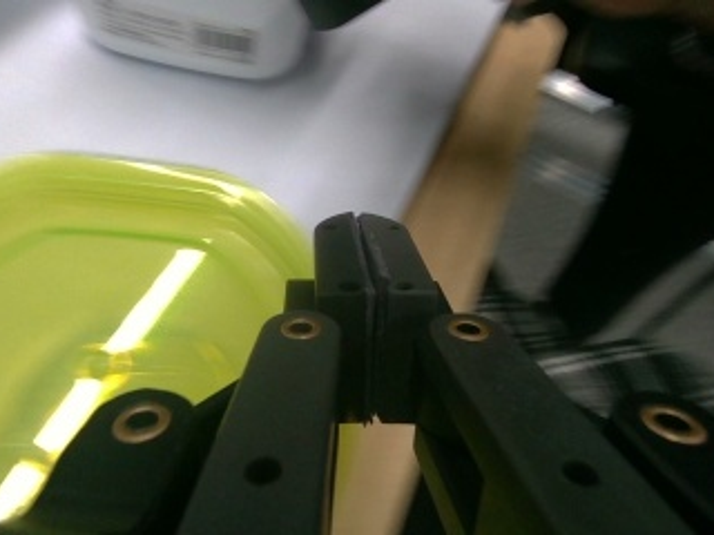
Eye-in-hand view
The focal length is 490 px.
In the actual world, the surface at <447, 487> is how far from the surface at <465, 108> in inches?
10.1
In the actual world, the surface at <342, 315> is how far from the surface at <25, 388> in inches?
4.4
In the actual world, the surface at <407, 353> is how far from the surface at <79, 384> in inches?
4.3
Of the surface at <407, 353> and the surface at <79, 384>, which one is farther from the camera?
surface at <79, 384>
How far off is the surface at <364, 360> from whoever took this picture in inches?
3.3
Which of the surface at <447, 487> or the surface at <465, 108> is the shorter distance from the camera?
surface at <447, 487>
How far off is the surface at <25, 388> from whoever took this picture in inches?
5.3
i need the depth for the surface at <342, 315>
Report lengths in inches.
3.3
